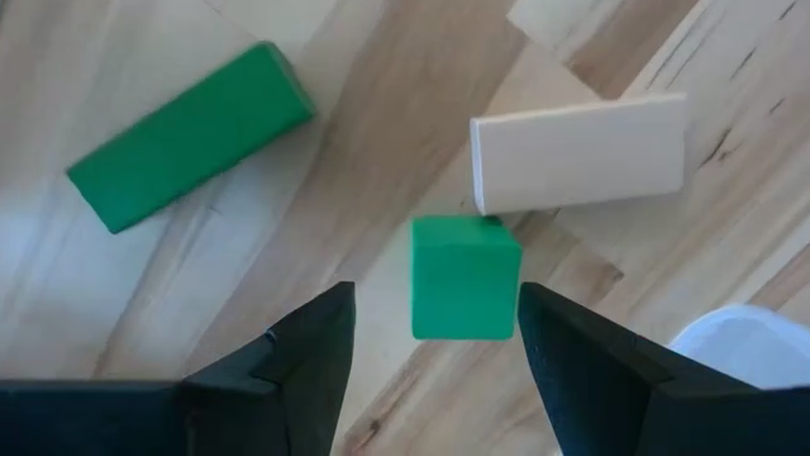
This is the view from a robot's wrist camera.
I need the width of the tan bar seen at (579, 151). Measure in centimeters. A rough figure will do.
3 centimeters
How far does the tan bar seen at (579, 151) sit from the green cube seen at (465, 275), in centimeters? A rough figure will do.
They're about 5 centimeters apart.
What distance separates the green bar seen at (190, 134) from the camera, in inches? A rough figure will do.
That's 5 inches.
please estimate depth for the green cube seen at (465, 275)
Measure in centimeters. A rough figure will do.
Maybe 11 centimeters.
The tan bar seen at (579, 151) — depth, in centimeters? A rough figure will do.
The depth is 12 centimeters.
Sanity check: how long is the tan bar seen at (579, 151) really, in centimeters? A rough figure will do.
I'd put the tan bar seen at (579, 151) at 6 centimeters.
